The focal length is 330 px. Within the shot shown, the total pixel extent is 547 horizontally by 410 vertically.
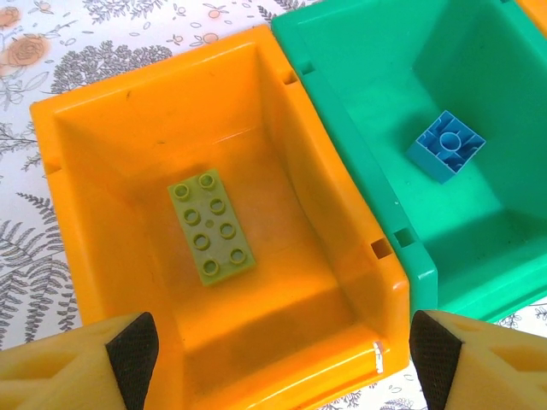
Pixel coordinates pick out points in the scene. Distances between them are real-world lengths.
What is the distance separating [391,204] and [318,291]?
3.38 inches

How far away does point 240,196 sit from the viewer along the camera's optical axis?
0.22 metres

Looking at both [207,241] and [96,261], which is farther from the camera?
[207,241]

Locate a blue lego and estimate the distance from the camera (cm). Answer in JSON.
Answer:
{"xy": [446, 145], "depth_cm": 21.1}

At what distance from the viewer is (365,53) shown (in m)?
0.20

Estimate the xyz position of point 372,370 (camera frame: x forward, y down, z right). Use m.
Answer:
(0.160, 0.080, 0.046)

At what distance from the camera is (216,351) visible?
0.19 m

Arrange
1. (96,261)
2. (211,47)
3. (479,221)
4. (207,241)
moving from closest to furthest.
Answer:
1. (96,261)
2. (211,47)
3. (207,241)
4. (479,221)

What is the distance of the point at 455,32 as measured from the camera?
19.7 cm

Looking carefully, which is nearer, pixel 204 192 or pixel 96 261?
pixel 96 261

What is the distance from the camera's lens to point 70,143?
0.15 m

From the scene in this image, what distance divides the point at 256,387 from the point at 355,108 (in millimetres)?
186

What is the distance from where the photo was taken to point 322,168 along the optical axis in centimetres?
14.4

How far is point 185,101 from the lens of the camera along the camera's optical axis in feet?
0.57

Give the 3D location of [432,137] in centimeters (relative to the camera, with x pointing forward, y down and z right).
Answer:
(21.2, -4.3, 10.0)

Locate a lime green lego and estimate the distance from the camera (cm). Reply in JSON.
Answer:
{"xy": [212, 225], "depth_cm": 19.2}

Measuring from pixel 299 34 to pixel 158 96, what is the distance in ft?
0.25

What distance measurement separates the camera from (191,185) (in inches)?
7.85

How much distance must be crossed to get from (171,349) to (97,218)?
0.253 ft
